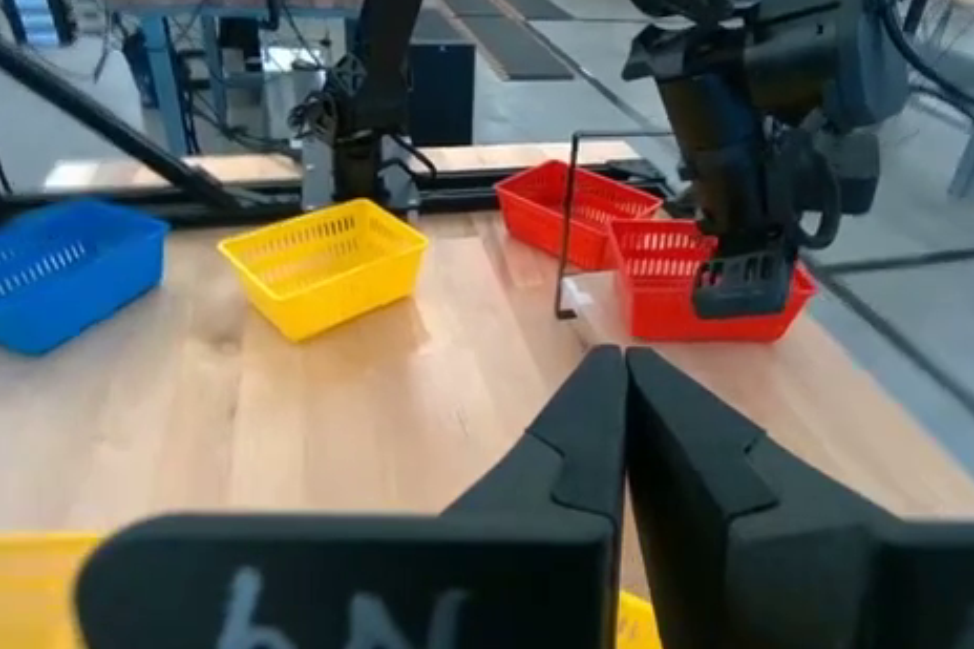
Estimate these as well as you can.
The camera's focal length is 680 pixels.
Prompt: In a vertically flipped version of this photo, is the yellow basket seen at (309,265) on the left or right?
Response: left

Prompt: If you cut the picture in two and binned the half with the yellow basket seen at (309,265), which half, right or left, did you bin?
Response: left

